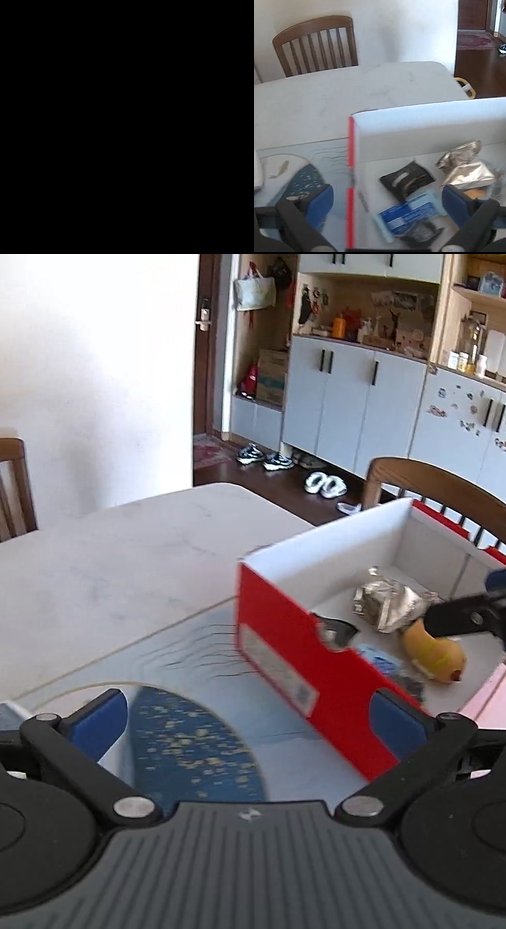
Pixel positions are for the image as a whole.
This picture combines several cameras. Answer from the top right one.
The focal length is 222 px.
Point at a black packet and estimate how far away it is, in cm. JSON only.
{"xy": [407, 181], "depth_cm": 31.8}
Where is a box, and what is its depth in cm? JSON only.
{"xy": [448, 131], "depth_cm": 35.4}
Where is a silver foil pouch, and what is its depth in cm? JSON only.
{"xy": [465, 167], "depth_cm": 30.9}
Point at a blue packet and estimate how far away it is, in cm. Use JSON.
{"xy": [409, 215], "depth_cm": 29.7}
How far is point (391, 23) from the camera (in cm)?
113.8
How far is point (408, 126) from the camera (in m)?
0.338
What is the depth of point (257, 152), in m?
0.427
